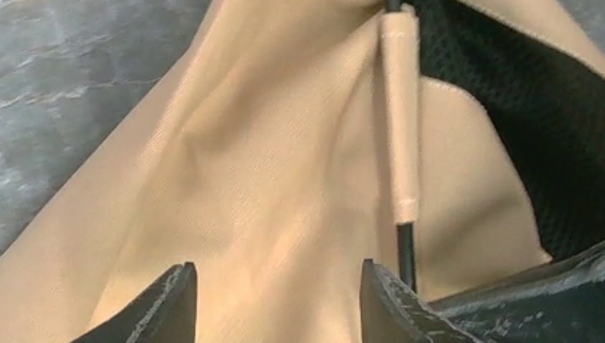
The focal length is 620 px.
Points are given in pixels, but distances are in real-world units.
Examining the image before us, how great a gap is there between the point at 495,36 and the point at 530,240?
0.086 meters

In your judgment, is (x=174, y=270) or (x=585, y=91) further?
(x=585, y=91)

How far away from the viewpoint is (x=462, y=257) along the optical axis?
0.250m

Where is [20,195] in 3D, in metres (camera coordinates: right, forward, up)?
(-0.107, 0.232, -0.009)

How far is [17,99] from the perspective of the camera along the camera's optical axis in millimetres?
230

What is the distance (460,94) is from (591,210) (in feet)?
0.233

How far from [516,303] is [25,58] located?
0.193 m

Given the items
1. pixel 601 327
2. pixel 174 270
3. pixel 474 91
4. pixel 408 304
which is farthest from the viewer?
pixel 474 91

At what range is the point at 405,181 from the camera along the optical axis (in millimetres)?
223

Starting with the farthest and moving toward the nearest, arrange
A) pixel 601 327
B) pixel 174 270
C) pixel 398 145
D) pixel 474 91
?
pixel 474 91, pixel 398 145, pixel 601 327, pixel 174 270

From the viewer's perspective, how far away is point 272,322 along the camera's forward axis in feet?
0.794

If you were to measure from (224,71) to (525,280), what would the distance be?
122 mm

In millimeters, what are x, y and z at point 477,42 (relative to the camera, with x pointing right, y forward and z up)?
(67, 244, 50)

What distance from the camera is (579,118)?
238 mm

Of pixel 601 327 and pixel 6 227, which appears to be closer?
pixel 601 327

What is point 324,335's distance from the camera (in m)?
0.241

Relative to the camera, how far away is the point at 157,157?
0.685 feet

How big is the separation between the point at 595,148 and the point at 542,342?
0.291 feet

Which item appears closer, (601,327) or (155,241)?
(601,327)

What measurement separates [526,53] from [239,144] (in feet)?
0.374

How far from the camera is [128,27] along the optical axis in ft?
0.799

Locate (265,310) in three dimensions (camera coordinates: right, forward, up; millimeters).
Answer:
(-15, 242, -55)

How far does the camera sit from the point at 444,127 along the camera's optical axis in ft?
0.785
